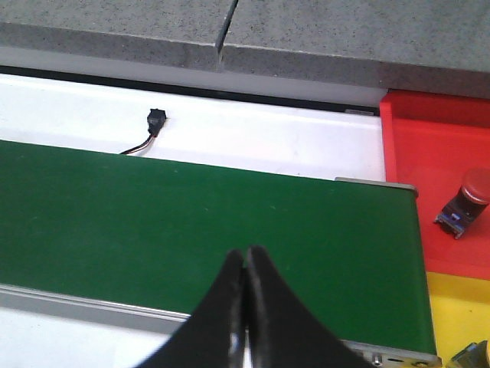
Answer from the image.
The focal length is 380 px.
The red button sideways from the fingers: how far?
(a) right: 21.7 centimetres
(b) left: 21.7 centimetres
(a) right: 21.7 centimetres
For this image, determine the depth of the red button.
(a) 36.0 centimetres
(b) 82.0 centimetres
(c) 54.4 centimetres
(a) 36.0 centimetres
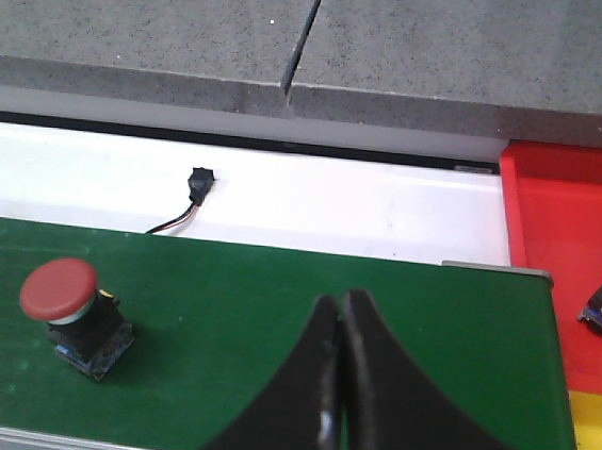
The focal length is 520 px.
The red button @ (55, 292) sideways from the fingers: how far?
(a) left: 15.1 centimetres
(b) right: 15.1 centimetres
(a) left: 15.1 centimetres
For this image, determine the depth of the red button @ (55, 292).
(a) 13.2 centimetres
(b) 27.7 centimetres
(b) 27.7 centimetres
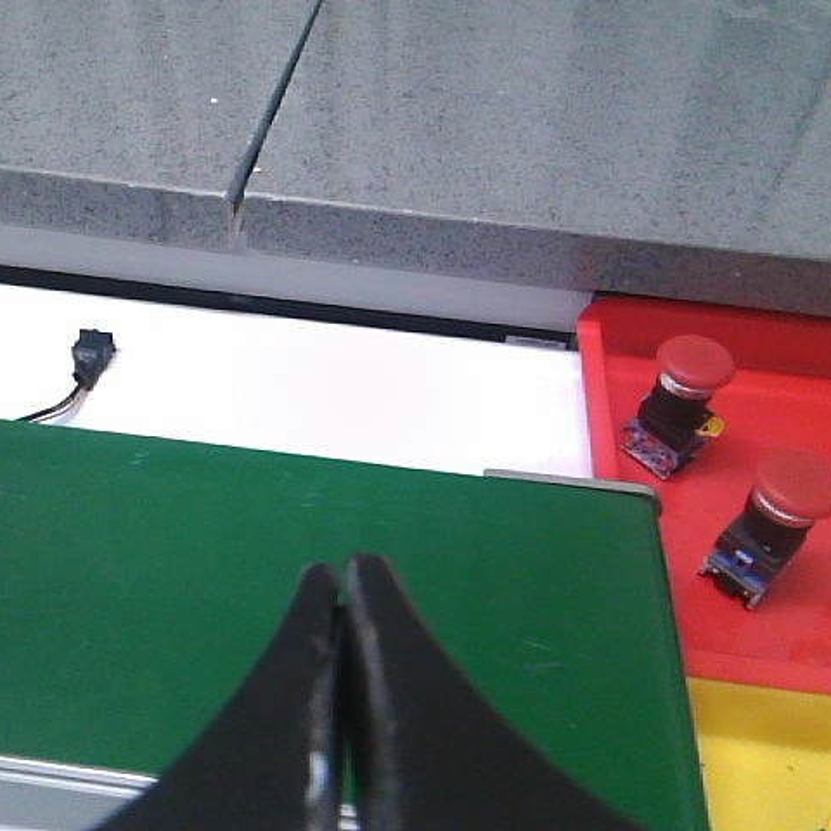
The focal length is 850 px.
The yellow tray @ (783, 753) sideways from the fingers: how far?
(a) left: 18.7 centimetres
(b) right: 18.7 centimetres
(b) right: 18.7 centimetres
For this image, determine the depth of the yellow tray.
(a) 25.2 centimetres
(b) 54.1 centimetres
(c) 36.9 centimetres
(c) 36.9 centimetres
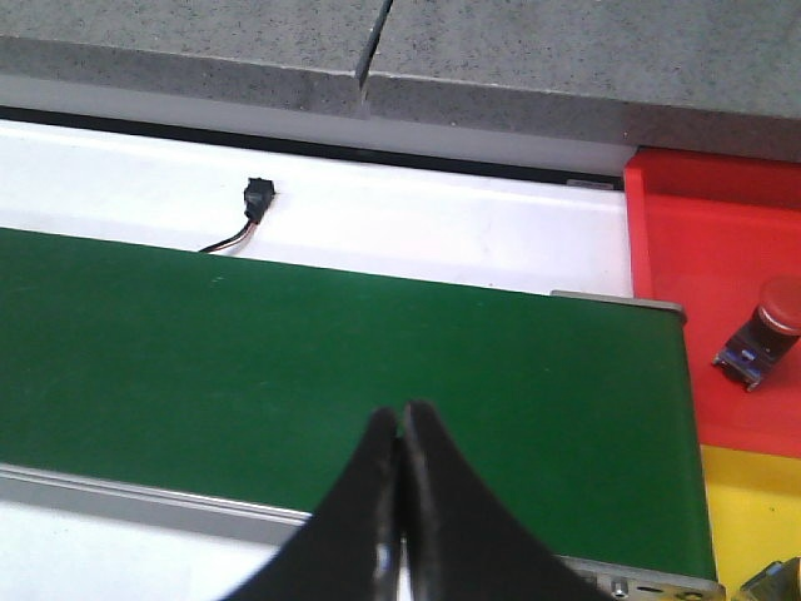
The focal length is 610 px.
The green conveyor belt sideways from the fingers: how far?
(a) right: 10.1 centimetres
(b) left: 10.1 centimetres
(b) left: 10.1 centimetres
For this image, determine the depth of the red button.
(a) 36.0 centimetres
(b) 18.1 centimetres
(c) 25.5 centimetres
(d) 12.8 centimetres
(a) 36.0 centimetres
